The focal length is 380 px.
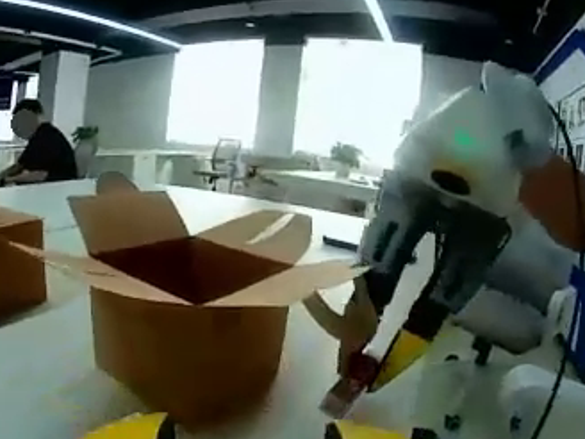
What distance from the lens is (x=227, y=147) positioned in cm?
476.1

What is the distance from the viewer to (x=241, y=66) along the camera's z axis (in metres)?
4.70

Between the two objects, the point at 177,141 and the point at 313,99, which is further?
the point at 177,141

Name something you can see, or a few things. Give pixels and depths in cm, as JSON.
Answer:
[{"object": "opened brown paper box", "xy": [186, 323], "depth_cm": 17.9}]

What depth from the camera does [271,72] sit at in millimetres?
4629

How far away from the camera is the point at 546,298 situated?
116.4 centimetres

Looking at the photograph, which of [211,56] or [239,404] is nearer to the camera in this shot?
[239,404]

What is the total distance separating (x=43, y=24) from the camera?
3784 millimetres

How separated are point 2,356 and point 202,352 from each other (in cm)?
16.4

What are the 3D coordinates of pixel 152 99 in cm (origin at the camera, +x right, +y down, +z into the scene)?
(-194.9, -176.6, 494.5)

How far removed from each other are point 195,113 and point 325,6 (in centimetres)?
229.6

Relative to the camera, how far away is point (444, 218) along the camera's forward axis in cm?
22.7

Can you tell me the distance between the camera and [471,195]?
0.19 m

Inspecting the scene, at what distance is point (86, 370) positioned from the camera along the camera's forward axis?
0.21 metres

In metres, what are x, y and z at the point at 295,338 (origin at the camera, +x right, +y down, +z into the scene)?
(0.004, 0.102, 0.315)

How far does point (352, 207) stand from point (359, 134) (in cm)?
223.0

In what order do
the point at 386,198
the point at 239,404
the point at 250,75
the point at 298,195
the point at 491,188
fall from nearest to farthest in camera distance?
the point at 491,188 < the point at 239,404 < the point at 386,198 < the point at 298,195 < the point at 250,75

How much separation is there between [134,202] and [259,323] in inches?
5.27
